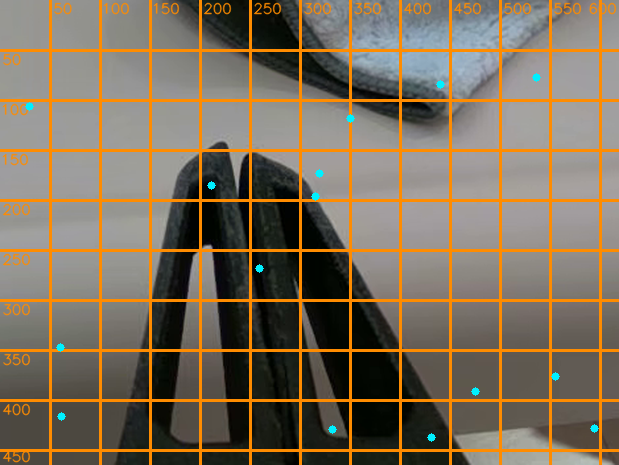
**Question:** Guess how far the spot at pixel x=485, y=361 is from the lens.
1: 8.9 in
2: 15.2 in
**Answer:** 1: 8.9 in

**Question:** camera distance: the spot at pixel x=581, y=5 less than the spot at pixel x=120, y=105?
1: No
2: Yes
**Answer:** 1: No

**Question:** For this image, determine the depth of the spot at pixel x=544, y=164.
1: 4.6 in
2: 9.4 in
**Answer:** 2: 9.4 in

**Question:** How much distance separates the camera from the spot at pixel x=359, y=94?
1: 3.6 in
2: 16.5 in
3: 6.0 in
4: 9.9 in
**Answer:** 4: 9.9 in

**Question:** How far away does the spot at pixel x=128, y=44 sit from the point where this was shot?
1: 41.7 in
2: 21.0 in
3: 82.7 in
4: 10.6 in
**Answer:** 4: 10.6 in

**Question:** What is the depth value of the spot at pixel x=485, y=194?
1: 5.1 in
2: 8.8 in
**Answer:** 2: 8.8 in

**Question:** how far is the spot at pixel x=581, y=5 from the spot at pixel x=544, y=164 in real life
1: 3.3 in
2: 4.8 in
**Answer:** 1: 3.3 in

